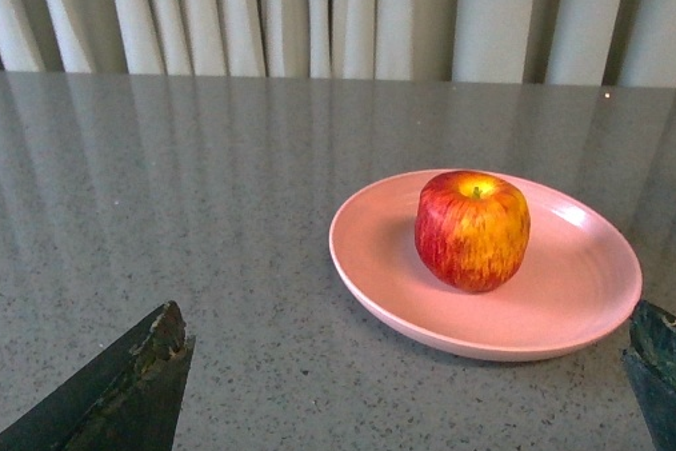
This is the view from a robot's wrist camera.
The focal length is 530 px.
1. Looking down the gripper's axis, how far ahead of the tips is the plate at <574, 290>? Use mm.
179 millimeters
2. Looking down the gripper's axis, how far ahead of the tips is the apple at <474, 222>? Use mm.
172 millimeters
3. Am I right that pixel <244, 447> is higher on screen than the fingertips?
No
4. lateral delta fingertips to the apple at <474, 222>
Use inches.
Right by 2.4 inches
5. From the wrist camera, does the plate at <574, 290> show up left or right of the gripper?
Right
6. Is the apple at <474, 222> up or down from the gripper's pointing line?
Down
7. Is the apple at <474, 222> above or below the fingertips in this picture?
Above
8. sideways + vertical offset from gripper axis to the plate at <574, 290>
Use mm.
Right by 131 millimeters, down by 146 millimeters
